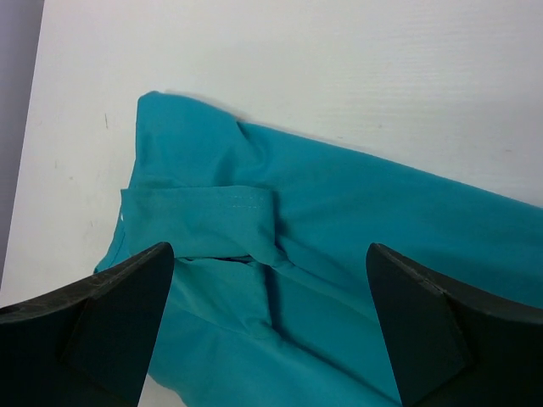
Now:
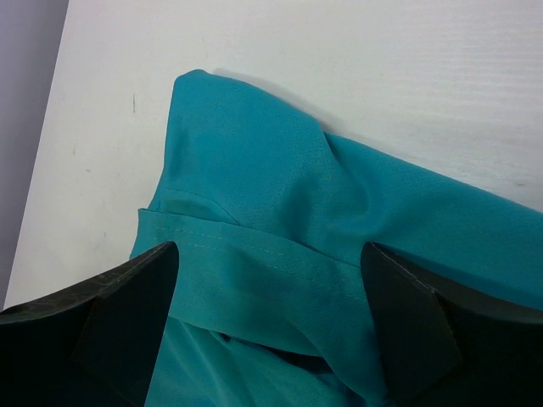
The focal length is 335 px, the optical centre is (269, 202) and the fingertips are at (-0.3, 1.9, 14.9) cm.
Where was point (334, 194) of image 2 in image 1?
[245, 157]
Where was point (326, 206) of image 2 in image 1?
[241, 164]
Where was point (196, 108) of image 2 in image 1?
[155, 116]
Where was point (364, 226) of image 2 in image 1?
[261, 172]
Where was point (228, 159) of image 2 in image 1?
[180, 147]
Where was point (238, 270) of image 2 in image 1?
[192, 214]
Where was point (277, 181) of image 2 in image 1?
[211, 154]
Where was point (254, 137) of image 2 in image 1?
[196, 130]
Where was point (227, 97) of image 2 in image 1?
[176, 108]
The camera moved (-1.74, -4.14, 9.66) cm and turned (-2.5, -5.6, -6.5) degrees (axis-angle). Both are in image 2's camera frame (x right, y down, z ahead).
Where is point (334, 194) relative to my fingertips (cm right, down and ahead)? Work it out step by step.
Match in image 1: (245, 157)
Lens distortion: small
Corrected for the turn = (245, 157) rotated by (2.5, 5.6, 6.5) degrees = (284, 142)
Disparity in y = 142 − 194 = -52 px
Pixels from centre = 142 − 202 = -60 px
Depth = (focal length × move down − pixels from centre × move ahead) / disparity = (335 × (-4.14) − (-60) × 9.66) / (-52) = (-1386.9 − (-579.6)) / (-52) = -807.3 / (-52) = 15.5 cm
Right of the camera = (x − centre x) × depth / focal length = (334 − 269) × 15.5 / 335 = 3.0 cm
Down from the camera = (y − centre y) × depth / focal length = (194 − 202) × 15.5 / 335 = -0.4 cm
Offset = (right, down, depth) − fingertips = (3.0, -0.4, 15.5) − (-0.3, 1.9, 14.9) = (3.3, -2.3, 0.6) cm
Would closing now pinch that exact spot? no
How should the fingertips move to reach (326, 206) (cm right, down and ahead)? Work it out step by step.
Match in image 1: (241, 164)
Lens distortion: small
Corrected for the turn = (241, 164) rotated by (2.5, 5.6, 6.5) degrees = (279, 148)
Disparity in y = 148 − 206 = -58 px
Pixels from centre = 148 − 202 = -54 px
Depth = (focal length × move down − pixels from centre × move ahead) / disparity = (335 × (-4.14) − (-54) × 9.66) / (-58) = (-1386.9 − (-521.64)) / (-58) = -865.26 / (-58) = 14.9 cm
Right of the camera = (x − centre x) × depth / focal length = (326 − 269) × 14.9 / 335 = 2.5 cm
Down from the camera = (y − centre y) × depth / focal length = (206 − 202) × 14.9 / 335 = 0.2 cm
Offset = (right, down, depth) − fingertips = (2.5, 0.2, 14.9) − (-0.3, 1.9, 14.9) = (2.8, -1.7, 0.0) cm
Would closing now pinch that exact spot? maybe
